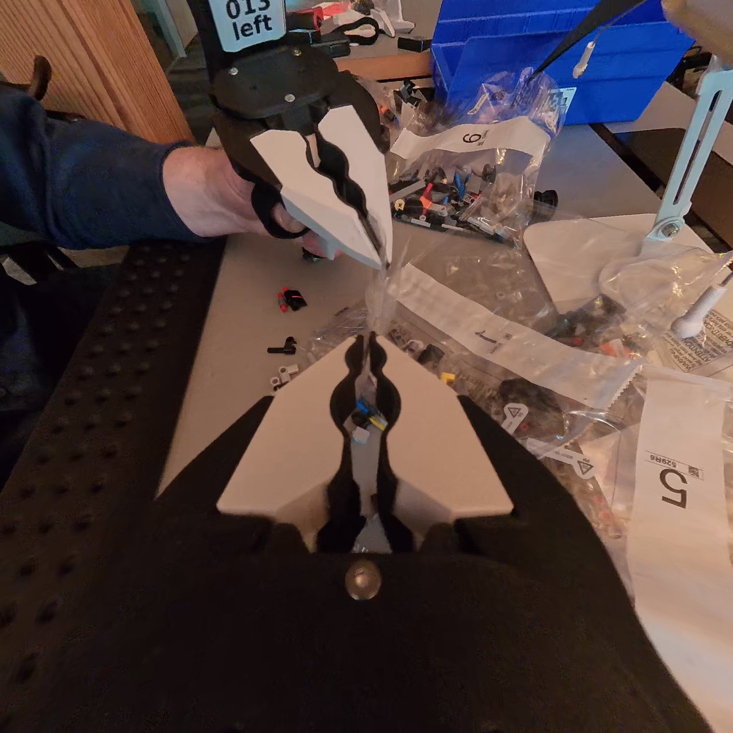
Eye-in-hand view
### The table seen at (238,317) farther than the spot at (454,421) by?
Options: 129cm | 70cm | 21cm | 38cm
21cm

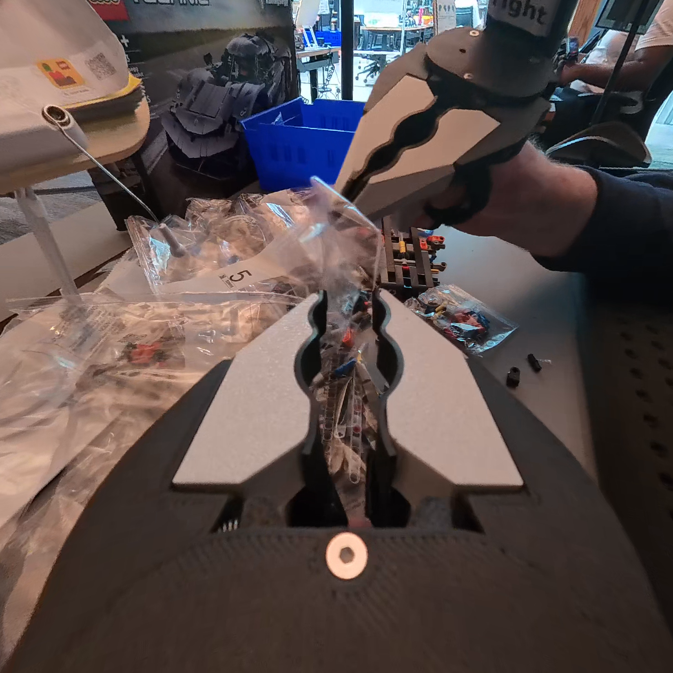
### The table seen at (551,394) farther than the spot at (644,556) by?
Options: 9cm | 4cm
9cm

